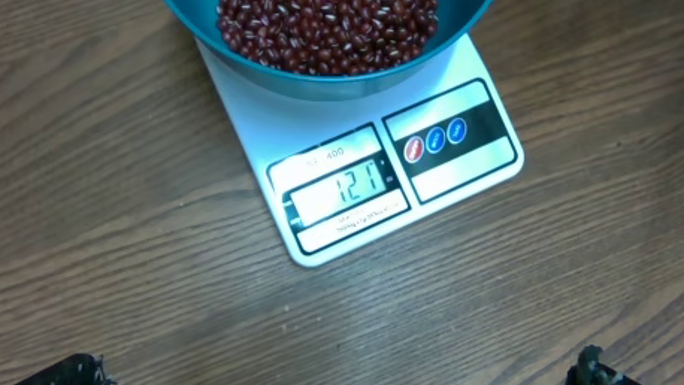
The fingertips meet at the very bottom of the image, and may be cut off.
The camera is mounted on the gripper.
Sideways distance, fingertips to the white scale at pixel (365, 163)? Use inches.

I need to move sideways to line up with the white scale at pixel (365, 163), and the move is 0.5 in right.

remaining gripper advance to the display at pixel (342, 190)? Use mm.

The approach-axis offset between the TCP and the display at pixel (342, 190) is 184 mm.

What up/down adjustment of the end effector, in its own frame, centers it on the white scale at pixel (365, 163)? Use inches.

The gripper's vertical error to the white scale at pixel (365, 163), expressed in its own frame, is 1.0 in down.

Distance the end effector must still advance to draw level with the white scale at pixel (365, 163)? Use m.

Only counting the approach direction, the white scale at pixel (365, 163) is forward of the fingertip plane by 0.193 m.

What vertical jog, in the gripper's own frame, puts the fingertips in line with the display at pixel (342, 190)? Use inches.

The up/down move of the end effector in its own frame that lines it up with the display at pixel (342, 190) is 1.5 in down.

